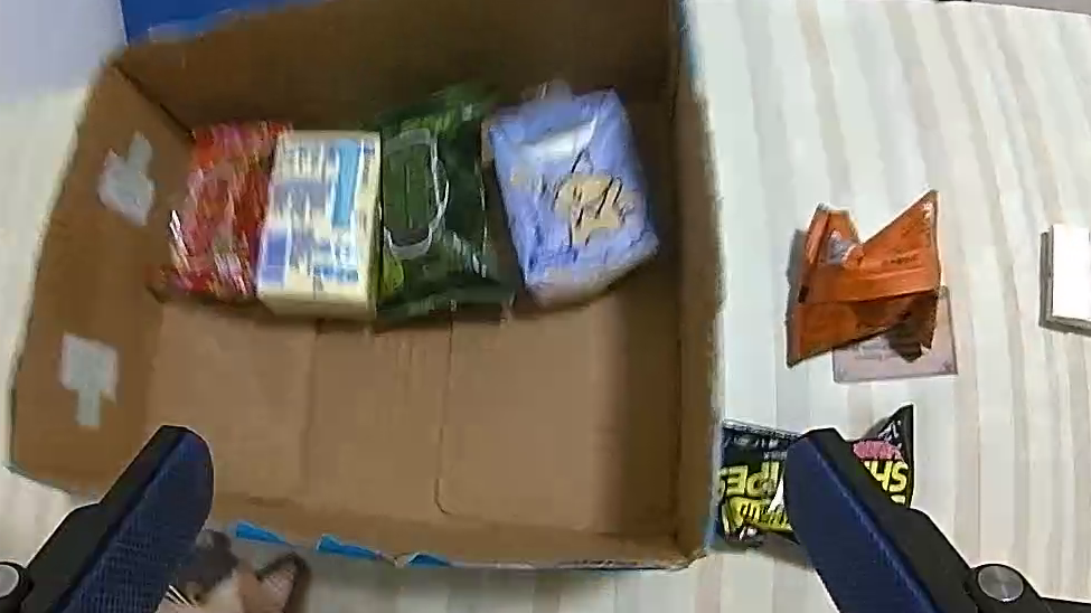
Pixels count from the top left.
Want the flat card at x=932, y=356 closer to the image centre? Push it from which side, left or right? Right
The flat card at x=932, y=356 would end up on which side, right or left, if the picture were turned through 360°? Right
